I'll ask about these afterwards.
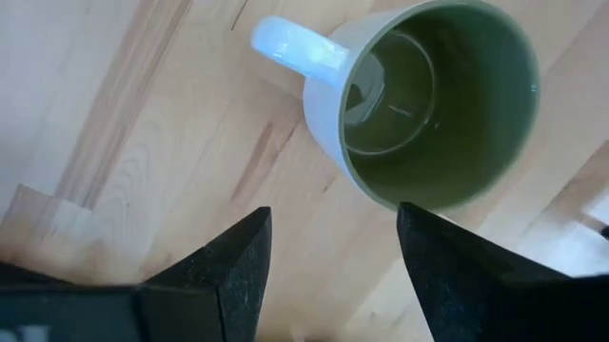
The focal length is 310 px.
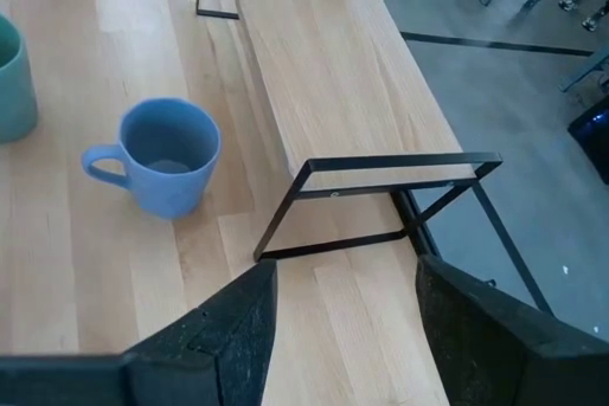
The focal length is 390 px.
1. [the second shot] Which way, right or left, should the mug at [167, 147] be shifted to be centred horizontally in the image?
right
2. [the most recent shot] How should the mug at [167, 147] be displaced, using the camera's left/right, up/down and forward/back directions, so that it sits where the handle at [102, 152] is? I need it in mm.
left by 27, down by 18, back by 80
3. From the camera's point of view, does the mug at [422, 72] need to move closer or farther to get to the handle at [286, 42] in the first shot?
closer
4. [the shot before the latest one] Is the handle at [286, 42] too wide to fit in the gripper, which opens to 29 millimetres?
Nope.
